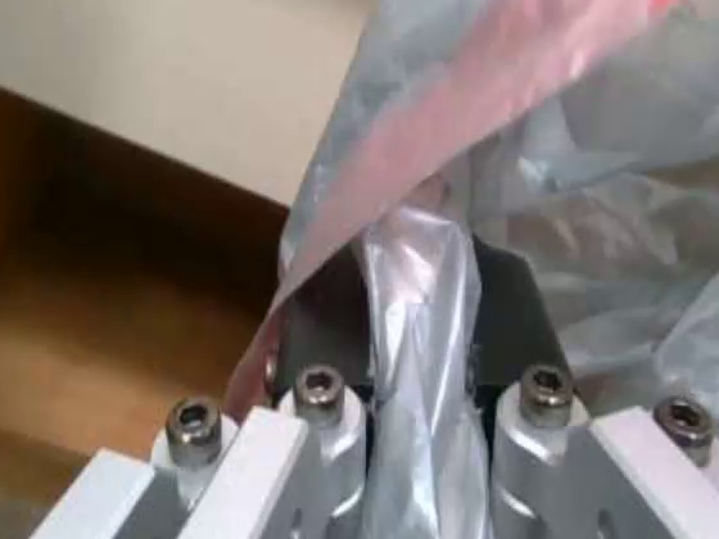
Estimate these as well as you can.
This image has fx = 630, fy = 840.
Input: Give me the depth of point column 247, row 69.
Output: 35.5 centimeters
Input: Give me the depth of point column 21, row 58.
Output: 34.7 centimeters
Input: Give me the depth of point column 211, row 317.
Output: 63.0 centimeters
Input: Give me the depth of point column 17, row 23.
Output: 33.9 centimeters
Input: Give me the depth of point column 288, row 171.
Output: 38.0 centimeters
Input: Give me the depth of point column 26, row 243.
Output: 59.0 centimeters
